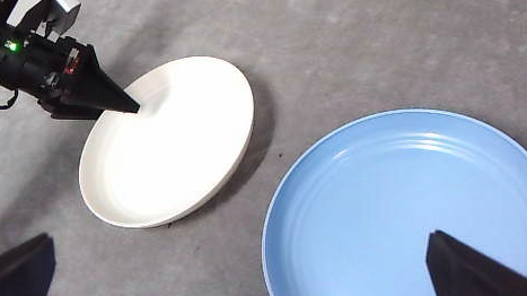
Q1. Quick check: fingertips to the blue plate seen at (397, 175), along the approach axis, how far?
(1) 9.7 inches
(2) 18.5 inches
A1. 1

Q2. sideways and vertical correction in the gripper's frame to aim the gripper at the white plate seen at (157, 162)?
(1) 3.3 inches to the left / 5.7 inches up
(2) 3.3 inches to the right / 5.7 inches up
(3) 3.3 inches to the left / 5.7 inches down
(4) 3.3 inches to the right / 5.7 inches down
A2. 3

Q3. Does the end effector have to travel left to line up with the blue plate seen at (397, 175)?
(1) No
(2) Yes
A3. 1

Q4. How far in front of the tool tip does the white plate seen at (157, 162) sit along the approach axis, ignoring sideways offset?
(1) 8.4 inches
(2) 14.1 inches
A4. 2

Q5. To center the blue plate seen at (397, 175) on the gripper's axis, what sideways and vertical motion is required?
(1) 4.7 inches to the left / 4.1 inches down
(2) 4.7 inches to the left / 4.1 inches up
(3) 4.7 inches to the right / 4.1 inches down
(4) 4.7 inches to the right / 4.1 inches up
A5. 3

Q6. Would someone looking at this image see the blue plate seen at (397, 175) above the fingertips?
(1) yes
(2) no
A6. 1

